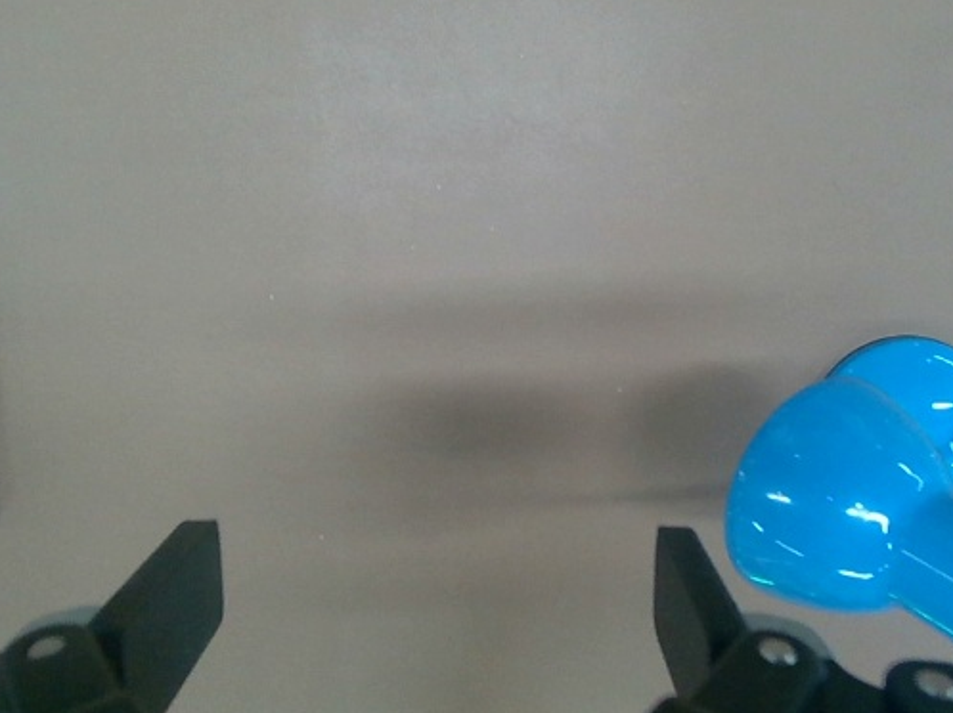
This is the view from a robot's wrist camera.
What's the sideways correction so the jaws line up with the lamp at pixel <848, 517> in centimeters? 16.3 centimetres to the right
Determine if the end effector, advanced 30 centimetres along its pointing direction, would still be short of the lamp at pixel <848, 517>. no
